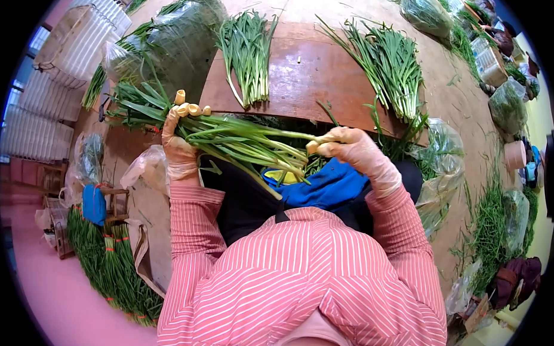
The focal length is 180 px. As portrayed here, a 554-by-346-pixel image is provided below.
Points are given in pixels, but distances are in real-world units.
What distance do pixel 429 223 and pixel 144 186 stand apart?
5.015 feet

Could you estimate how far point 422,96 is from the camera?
45.3cm

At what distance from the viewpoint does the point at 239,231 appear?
448mm

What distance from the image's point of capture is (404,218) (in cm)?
26.2

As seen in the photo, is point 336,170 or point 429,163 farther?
point 429,163

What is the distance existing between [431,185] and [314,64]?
0.647 meters

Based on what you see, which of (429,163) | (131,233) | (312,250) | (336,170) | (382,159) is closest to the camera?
(312,250)

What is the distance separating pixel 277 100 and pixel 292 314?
510 mm

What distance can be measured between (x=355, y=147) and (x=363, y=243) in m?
0.155

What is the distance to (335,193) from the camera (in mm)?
510

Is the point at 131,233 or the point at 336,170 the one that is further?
the point at 131,233

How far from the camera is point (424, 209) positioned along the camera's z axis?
578 mm

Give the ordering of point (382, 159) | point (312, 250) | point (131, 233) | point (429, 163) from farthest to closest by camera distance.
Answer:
point (131, 233), point (429, 163), point (382, 159), point (312, 250)

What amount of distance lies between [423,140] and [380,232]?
0.385m

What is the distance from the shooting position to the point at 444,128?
54.3cm

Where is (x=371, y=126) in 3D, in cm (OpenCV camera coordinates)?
(27.9, -14.0, 48.2)

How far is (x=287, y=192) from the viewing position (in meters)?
0.560

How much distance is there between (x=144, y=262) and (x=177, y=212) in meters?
0.975

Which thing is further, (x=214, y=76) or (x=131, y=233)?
(x=131, y=233)

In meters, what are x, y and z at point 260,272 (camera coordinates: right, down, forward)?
(-0.020, 0.115, 0.191)

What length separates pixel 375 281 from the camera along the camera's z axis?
6.44 inches

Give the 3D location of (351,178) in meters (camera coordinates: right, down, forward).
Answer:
(0.219, 0.017, 0.509)

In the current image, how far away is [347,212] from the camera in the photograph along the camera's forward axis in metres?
0.432
